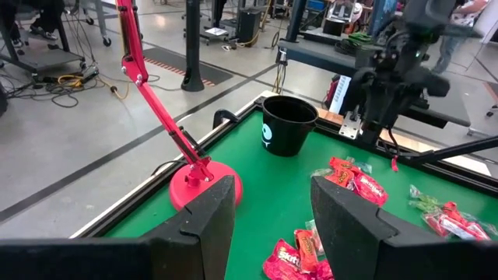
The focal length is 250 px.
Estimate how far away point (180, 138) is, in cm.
46.0
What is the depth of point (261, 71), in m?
3.547
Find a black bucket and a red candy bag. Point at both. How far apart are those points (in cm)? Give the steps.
Black bucket: pixel (289, 113), depth ≈ 72.1 cm
Red candy bag: pixel (369, 190), depth ≈ 58.3 cm
Gap in the image plane ≈ 25.3 cm
Depth gap = 72.1 − 58.3 = 13.8 cm
Distance = √(gap in the image plane² + depth gap²) = √(25.3² + 13.8²) = 28.8 cm
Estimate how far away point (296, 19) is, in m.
1.078
